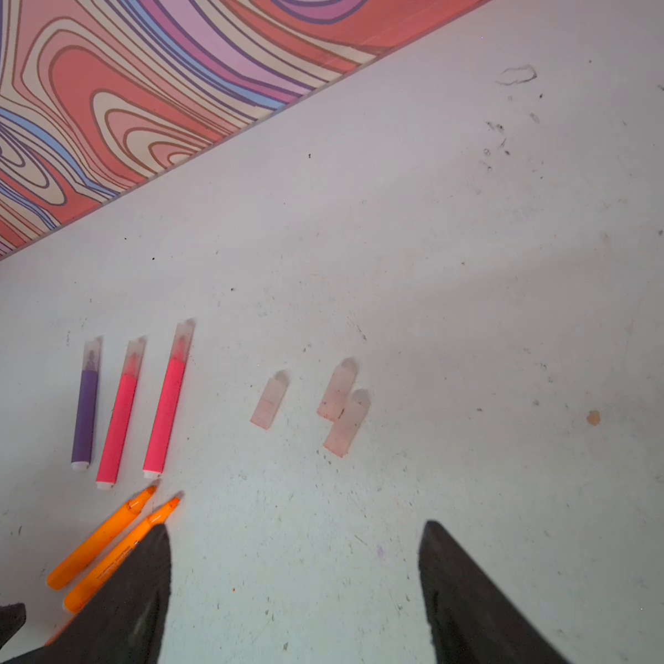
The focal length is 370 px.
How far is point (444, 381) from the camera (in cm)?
24.6
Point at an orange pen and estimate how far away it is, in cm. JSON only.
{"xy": [123, 517], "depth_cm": 30.5}
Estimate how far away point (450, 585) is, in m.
0.07
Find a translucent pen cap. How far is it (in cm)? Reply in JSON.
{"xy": [90, 365], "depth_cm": 40.8}
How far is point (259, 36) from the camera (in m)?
0.42
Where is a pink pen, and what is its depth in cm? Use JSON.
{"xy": [134, 353], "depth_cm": 38.5}
